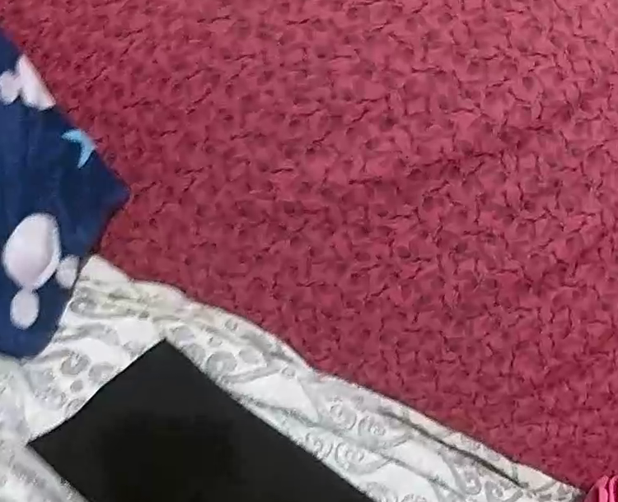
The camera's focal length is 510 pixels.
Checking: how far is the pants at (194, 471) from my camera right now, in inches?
The camera is 12.1 inches from the pants at (194, 471).
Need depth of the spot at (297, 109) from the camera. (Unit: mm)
391 millimetres or so.
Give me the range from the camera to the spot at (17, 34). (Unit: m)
It's roughly 0.381 metres from the lens.
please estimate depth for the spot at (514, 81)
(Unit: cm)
37.0 centimetres from the camera.
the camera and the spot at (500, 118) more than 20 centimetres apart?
Yes.
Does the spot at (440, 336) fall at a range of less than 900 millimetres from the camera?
Yes.
